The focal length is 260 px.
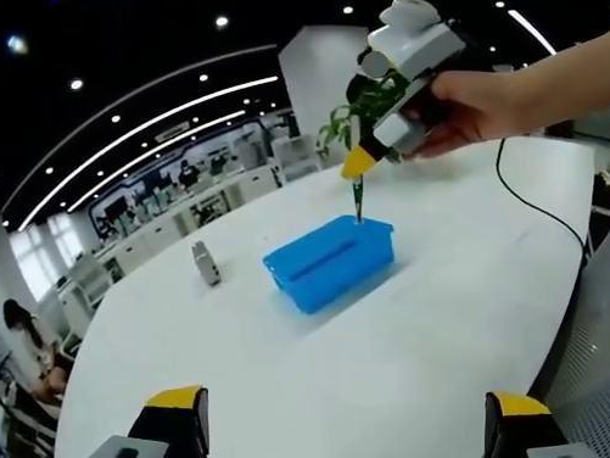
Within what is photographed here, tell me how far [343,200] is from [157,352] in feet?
1.903

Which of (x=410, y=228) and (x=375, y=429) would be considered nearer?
(x=375, y=429)

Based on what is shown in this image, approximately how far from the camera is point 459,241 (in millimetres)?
345

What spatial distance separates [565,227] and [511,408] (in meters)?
0.425

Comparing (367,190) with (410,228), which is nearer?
(410,228)

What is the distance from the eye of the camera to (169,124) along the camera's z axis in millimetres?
4494

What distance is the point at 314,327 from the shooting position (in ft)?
0.953

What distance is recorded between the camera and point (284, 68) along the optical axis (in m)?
3.477

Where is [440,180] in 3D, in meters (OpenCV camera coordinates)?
(0.364, -0.145, 0.633)

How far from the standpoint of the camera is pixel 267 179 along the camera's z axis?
281.2cm

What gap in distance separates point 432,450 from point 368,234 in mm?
326

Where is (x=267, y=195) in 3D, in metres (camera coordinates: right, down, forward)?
(-0.174, -0.154, 1.166)

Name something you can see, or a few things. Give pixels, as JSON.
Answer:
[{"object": "blue container", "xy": [329, 262]}]

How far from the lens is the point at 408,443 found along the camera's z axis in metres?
0.128

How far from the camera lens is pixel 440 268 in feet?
1.002

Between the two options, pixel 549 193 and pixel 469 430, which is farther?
pixel 549 193

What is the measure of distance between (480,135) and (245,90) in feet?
18.299

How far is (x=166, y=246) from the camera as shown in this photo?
2.409 meters
